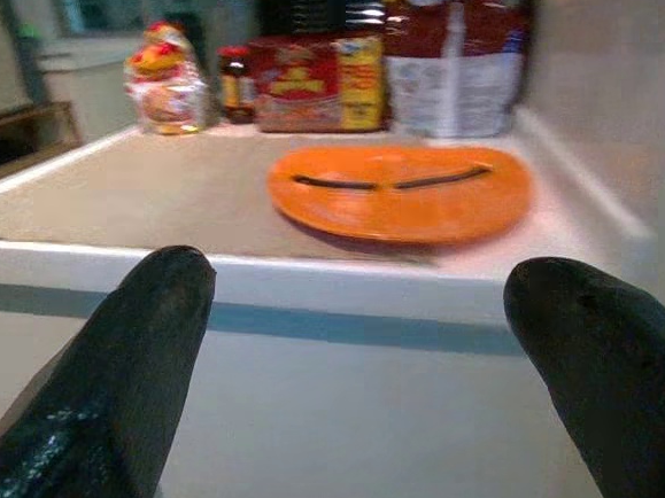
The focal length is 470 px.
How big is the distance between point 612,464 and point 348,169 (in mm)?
407

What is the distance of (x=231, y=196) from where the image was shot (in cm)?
43.4

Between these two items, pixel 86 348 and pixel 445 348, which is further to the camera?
pixel 445 348

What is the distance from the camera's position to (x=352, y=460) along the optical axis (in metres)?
0.413

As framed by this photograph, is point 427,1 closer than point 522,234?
No

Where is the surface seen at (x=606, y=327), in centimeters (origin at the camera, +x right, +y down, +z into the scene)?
(4.2, 1.2, 7.1)

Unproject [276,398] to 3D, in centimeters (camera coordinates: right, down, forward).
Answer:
(-4.7, 12.5, 39.1)

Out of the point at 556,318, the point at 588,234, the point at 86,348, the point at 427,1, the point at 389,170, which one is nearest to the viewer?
the point at 86,348

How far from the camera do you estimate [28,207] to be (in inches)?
17.07

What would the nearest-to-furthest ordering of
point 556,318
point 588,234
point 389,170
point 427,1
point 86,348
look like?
point 86,348 → point 556,318 → point 588,234 → point 389,170 → point 427,1

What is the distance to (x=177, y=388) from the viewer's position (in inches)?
3.16

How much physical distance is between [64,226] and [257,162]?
213 mm

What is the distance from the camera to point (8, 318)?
1.313 ft

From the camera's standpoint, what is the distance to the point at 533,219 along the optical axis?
0.364m

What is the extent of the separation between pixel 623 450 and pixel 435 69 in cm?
56.1

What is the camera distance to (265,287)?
321 millimetres

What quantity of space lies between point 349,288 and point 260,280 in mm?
62

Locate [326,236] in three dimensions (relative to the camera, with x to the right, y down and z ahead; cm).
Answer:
(-0.4, -0.9, 34.8)

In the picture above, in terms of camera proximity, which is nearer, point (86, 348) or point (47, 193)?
point (86, 348)

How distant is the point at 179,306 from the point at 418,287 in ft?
0.780

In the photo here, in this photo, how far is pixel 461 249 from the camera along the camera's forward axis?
1.074 feet

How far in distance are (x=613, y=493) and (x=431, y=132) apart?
0.564 m

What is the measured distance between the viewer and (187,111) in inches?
25.82
